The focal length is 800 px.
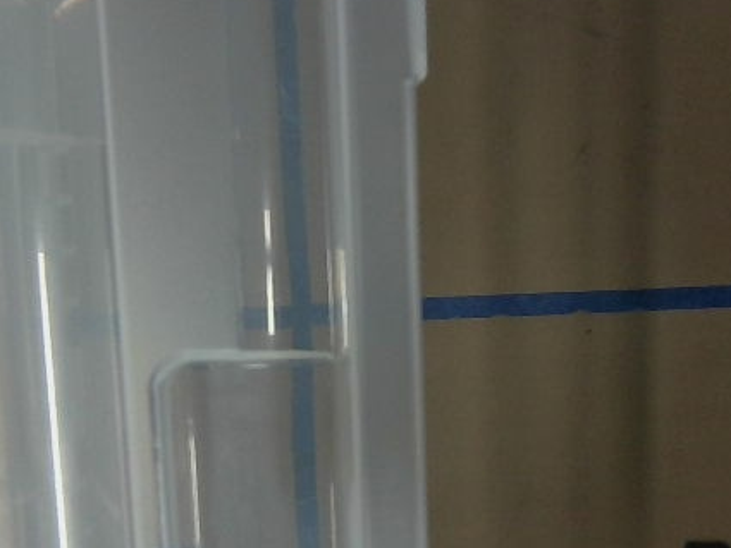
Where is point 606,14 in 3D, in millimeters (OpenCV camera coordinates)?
(101, -109, 329)

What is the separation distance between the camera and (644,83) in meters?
0.333

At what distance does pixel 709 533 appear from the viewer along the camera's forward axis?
36.1cm

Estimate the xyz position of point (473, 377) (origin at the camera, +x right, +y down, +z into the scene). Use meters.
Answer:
(0.048, 0.046, 0.351)

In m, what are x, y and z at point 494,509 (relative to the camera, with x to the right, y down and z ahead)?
(0.058, 0.107, 0.359)

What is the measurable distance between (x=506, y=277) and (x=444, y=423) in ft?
0.232

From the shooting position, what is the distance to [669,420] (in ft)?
1.162

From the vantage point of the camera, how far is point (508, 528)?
0.360 meters

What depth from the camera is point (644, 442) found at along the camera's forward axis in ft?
1.166

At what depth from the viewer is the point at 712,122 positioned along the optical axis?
336 mm

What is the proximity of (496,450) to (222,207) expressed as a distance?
0.162 metres

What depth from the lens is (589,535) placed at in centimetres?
36.1

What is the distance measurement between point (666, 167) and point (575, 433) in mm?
124

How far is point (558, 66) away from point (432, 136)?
60 millimetres

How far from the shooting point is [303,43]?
1.081ft

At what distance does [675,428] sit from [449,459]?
0.102m

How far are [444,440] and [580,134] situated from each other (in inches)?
5.76

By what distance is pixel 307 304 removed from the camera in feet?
1.131
